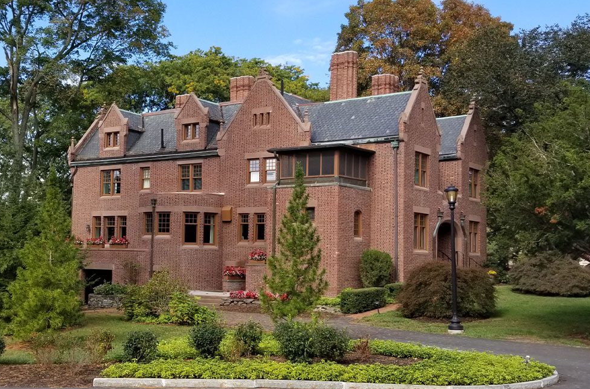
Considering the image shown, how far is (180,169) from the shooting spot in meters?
38.7

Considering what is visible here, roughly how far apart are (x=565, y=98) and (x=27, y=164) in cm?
3763

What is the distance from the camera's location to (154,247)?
116 feet

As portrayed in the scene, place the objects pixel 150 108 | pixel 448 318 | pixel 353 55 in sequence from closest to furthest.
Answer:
pixel 448 318 → pixel 353 55 → pixel 150 108

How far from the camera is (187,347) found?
15636 mm

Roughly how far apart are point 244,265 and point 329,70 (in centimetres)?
1316

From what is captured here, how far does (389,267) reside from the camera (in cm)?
3163

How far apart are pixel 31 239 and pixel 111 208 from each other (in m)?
20.3

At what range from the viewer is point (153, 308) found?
78.3ft

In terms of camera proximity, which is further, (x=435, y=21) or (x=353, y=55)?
(x=435, y=21)

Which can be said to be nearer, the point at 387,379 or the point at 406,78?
the point at 387,379

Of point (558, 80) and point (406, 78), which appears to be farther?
point (406, 78)

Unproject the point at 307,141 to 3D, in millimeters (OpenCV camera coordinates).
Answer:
(593, -2596, 34002)

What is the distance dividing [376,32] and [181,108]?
751 inches

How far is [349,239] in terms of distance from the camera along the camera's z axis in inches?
1244

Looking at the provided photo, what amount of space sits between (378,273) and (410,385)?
1887cm

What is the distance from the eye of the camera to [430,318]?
25242mm

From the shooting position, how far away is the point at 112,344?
18071mm

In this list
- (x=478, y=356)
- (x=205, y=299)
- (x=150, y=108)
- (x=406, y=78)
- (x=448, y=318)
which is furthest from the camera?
(x=150, y=108)

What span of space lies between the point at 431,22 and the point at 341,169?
24.4 m

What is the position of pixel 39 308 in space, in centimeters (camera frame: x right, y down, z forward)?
(-679, 301, 1823)

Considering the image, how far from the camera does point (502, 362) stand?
14.2 meters

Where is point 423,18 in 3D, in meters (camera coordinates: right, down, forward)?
(9.48, -12.96, 50.89)
